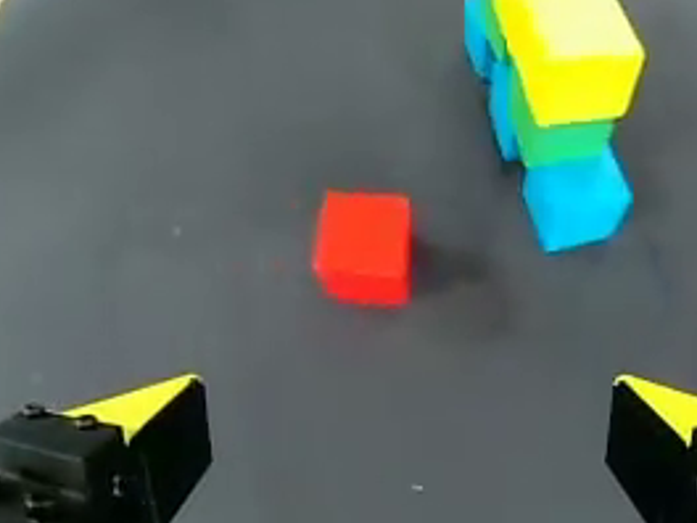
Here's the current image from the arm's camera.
A string stretched from point 278,484 to point 167,112 would measure 18.5 cm.
Between point 72,423 and point 167,112, the one that lies farther from the camera is point 167,112.
From the lens, point 278,484 is about 18.7 cm away.
Ranking point 77,373 and point 225,143 by depth, the farther comes out as point 225,143.
The segment joining point 72,423 and point 46,212 has a length of 21.0 cm.
The estimated depth of point 550,167 from the camera is 18.2 cm.
As far as I can tell, point 46,212 is 25.7 cm from the camera.
